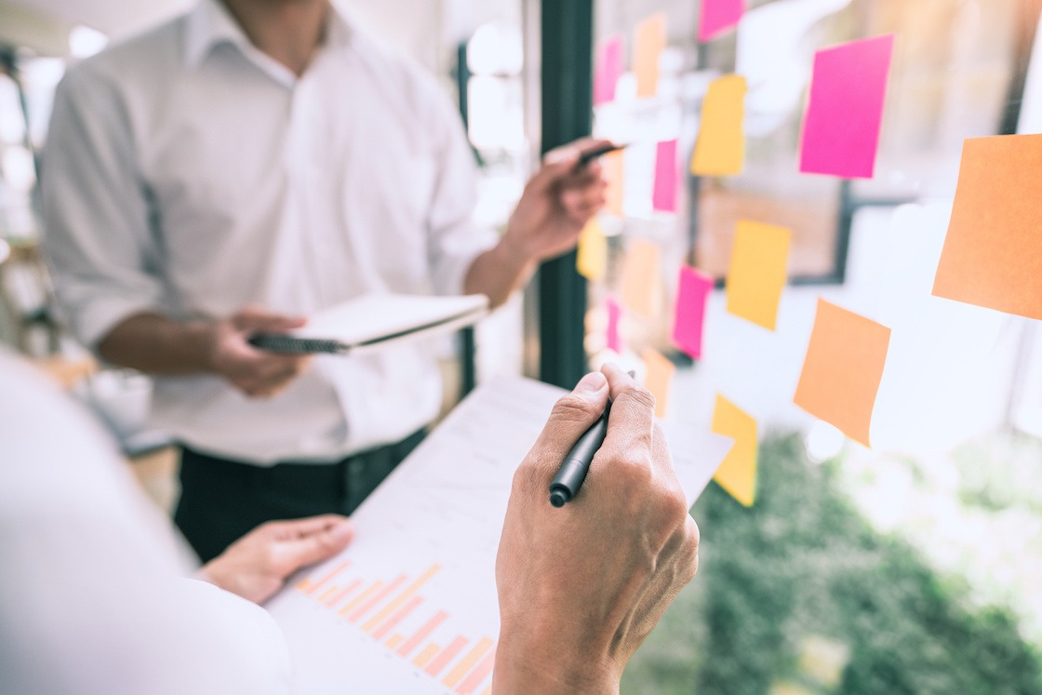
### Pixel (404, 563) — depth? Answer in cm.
46.9 centimetres

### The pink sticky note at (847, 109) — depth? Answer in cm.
42.8 centimetres

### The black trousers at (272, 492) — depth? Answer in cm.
78.3 centimetres

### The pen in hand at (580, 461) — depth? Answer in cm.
32.8 centimetres

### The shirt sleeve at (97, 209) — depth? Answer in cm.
72.6 centimetres

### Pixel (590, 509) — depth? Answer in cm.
32.4 centimetres

